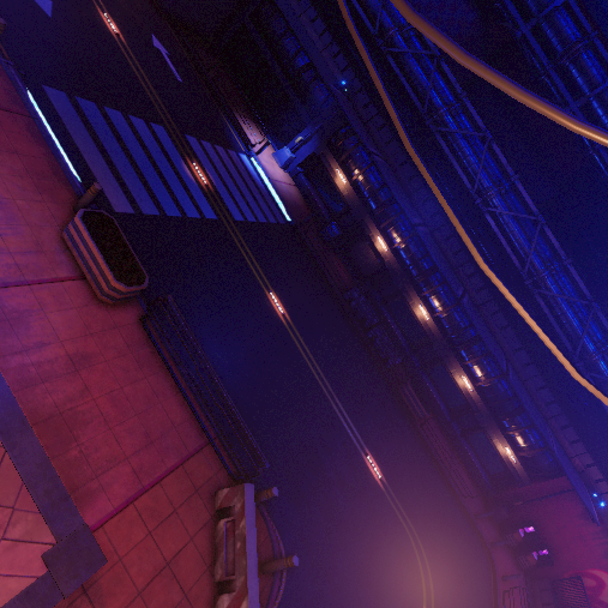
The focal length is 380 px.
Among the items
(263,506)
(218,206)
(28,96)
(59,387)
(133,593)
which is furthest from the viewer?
(218,206)

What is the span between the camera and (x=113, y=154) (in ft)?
42.9

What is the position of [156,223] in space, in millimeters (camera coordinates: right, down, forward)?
(-4869, -2622, 12928)

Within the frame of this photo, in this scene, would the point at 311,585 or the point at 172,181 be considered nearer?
the point at 311,585

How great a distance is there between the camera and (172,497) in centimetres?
817

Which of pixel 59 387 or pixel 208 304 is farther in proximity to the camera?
pixel 208 304

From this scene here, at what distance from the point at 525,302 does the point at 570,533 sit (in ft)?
46.2

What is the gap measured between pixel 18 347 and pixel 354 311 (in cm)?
1739

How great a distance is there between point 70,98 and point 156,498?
41.1 ft

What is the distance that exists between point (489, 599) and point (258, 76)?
33.0 meters

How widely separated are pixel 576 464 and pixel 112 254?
2599 cm

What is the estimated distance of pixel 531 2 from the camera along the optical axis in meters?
21.5

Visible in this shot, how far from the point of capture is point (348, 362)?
18967 mm

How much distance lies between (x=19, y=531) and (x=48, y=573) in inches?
31.8

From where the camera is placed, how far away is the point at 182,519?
318 inches

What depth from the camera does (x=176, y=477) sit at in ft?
27.9

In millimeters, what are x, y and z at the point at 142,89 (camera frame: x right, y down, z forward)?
(-6836, -9034, 16836)

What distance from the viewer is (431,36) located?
2.66 metres

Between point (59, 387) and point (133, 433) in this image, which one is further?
point (133, 433)

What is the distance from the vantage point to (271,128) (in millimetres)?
26750

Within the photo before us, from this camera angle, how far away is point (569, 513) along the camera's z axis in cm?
2200

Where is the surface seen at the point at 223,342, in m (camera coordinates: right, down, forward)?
(-2.60, 1.28, 12.44)

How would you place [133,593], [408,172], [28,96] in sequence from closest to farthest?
[133,593], [28,96], [408,172]
